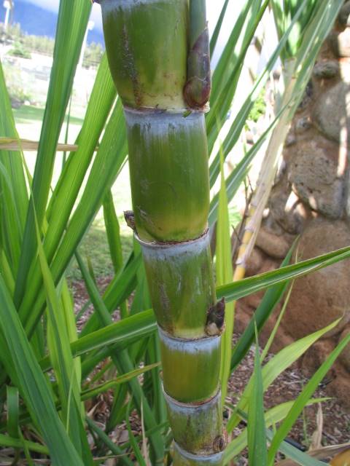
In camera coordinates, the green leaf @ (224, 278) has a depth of 659 millimetres.
